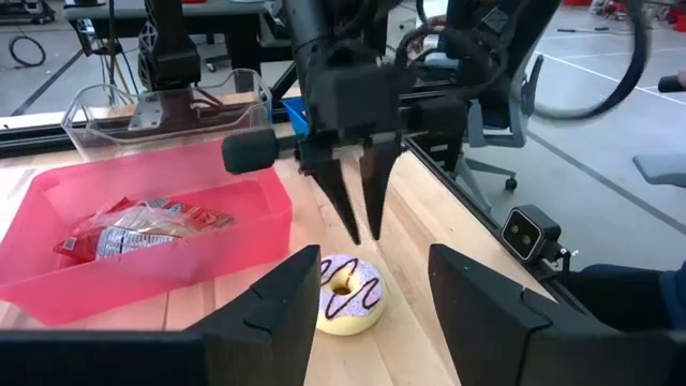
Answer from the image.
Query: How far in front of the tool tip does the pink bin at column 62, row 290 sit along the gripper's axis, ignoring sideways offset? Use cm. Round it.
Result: 14 centimeters
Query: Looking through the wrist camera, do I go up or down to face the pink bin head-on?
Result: down
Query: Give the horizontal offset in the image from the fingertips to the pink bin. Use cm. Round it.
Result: left by 24 centimeters
